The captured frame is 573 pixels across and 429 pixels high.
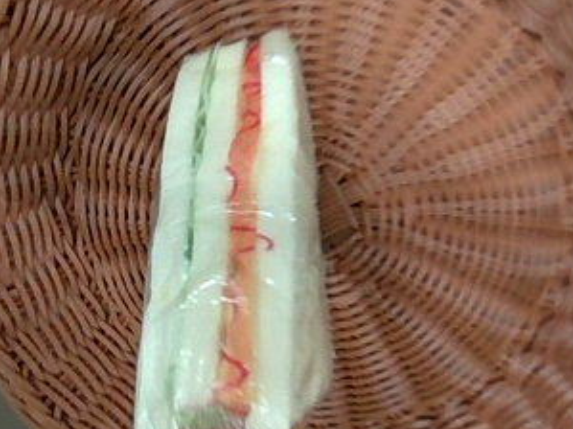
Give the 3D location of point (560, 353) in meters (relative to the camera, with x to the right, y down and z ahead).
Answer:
(0.113, 0.058, 0.303)

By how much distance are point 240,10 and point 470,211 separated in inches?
4.84

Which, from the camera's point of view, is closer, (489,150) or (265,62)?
(265,62)

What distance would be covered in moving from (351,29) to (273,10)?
0.032 m

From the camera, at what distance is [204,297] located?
0.766 feet

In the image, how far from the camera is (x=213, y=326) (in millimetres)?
227

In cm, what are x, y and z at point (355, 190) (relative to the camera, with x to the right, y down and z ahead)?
(2.8, -1.0, 30.7)

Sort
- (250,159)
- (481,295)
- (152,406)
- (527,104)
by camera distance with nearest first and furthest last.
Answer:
1. (152,406)
2. (250,159)
3. (527,104)
4. (481,295)

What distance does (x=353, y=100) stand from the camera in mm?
299

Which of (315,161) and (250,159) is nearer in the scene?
(250,159)

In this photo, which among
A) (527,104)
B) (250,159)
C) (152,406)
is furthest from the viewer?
(527,104)

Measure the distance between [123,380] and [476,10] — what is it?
0.218 m

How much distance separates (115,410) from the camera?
0.330m

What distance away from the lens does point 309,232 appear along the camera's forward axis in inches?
10.05

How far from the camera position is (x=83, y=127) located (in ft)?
1.062

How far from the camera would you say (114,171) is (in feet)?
1.063

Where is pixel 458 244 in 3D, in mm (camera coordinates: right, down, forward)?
(71, 13, 307)

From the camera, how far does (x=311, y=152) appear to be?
279mm

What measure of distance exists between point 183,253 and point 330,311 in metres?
0.100

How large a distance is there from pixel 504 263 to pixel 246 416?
0.141 m

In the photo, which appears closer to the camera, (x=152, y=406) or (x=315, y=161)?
(x=152, y=406)

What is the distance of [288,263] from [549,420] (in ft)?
0.452

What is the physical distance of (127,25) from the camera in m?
0.310
